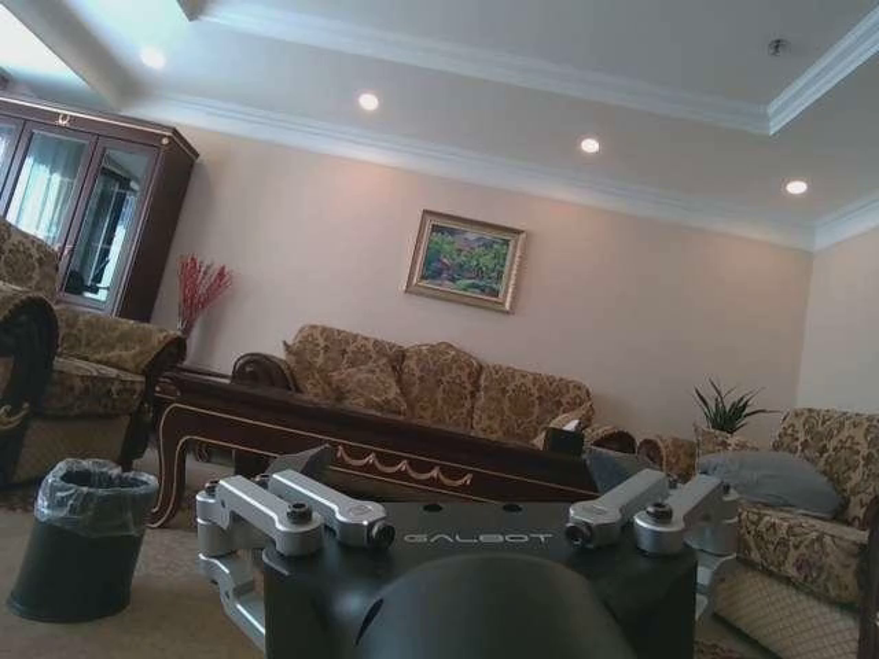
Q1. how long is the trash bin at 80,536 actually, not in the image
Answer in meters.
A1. 0.361 meters.

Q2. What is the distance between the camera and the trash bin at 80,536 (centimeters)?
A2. 109.4 centimeters.

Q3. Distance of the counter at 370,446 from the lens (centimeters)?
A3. 180.6 centimeters.

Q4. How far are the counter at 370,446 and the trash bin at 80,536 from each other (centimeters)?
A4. 87.8 centimeters.

